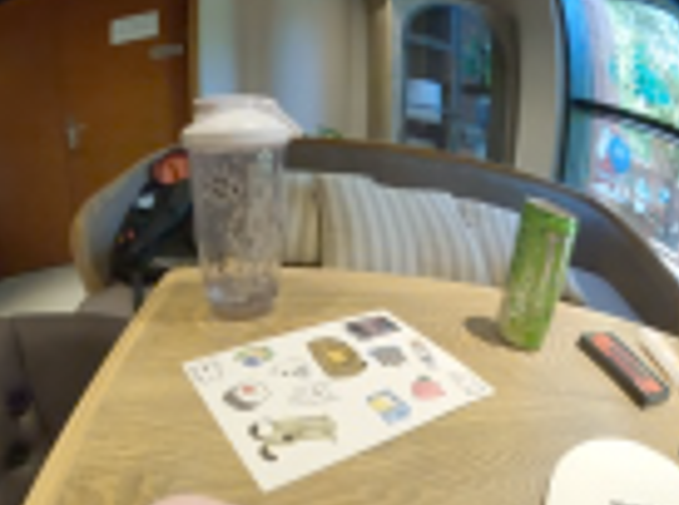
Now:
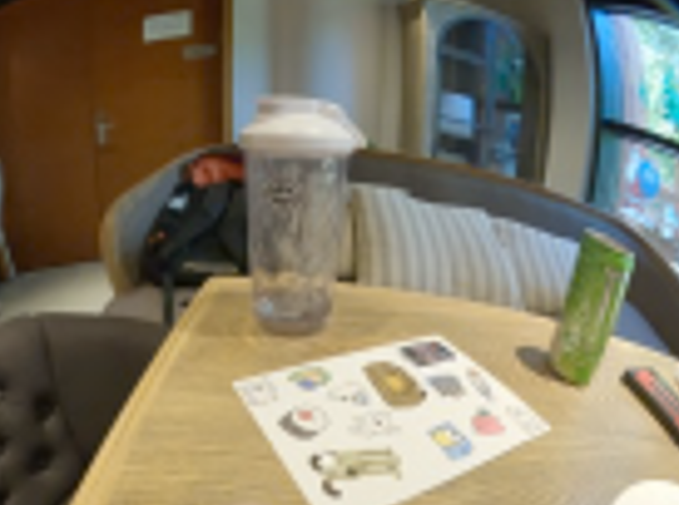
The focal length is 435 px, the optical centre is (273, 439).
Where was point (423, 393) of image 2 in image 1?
[364, 364]
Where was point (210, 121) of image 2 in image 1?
[178, 119]
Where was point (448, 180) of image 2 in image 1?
[412, 165]
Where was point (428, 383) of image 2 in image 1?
[369, 354]
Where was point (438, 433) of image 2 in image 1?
[376, 399]
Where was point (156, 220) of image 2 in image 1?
[125, 219]
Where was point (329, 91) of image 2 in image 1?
[293, 84]
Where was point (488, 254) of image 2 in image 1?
[452, 235]
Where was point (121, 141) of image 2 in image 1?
[91, 143]
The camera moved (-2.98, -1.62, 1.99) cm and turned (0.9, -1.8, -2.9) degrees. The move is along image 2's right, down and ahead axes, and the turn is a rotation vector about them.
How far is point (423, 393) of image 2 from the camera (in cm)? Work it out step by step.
Same point in image 1: (364, 364)
Lens distortion: too large to triangulate
Depth by eye ≈ 32.9 cm
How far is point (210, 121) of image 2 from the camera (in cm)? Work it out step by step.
Same point in image 1: (178, 119)
Lens distortion: too large to triangulate
Depth by eye ≈ 221.2 cm
